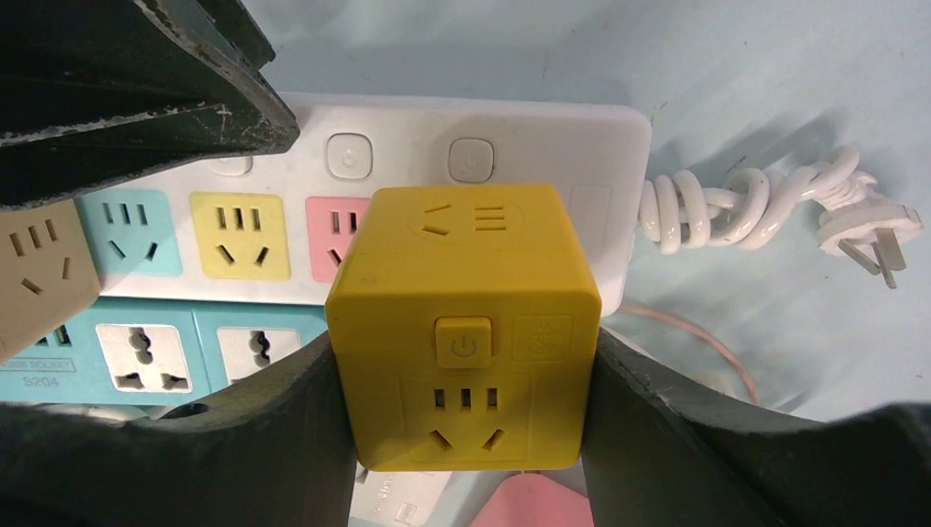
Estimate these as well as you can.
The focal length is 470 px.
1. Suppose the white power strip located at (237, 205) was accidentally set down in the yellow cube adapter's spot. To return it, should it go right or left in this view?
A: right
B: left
B
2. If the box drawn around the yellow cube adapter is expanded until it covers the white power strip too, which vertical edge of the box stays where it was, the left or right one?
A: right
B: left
A
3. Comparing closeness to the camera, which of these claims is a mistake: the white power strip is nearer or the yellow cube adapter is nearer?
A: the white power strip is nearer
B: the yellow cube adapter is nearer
A
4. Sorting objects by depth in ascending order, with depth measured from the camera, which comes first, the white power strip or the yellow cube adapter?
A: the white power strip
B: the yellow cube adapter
B
